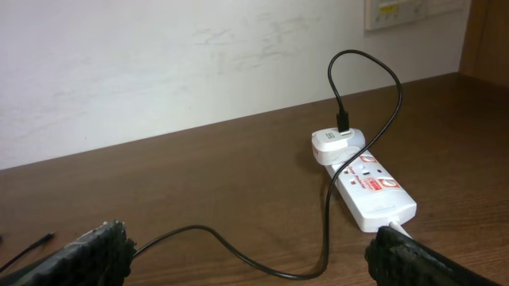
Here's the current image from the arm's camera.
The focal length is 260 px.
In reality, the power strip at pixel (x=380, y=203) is 9.4 cm wide.
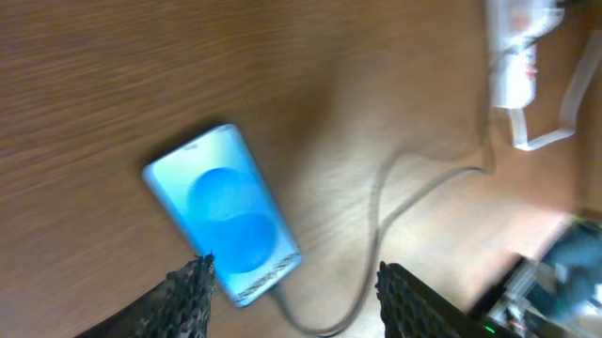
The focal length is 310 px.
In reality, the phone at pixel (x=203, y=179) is 7.7 cm wide.
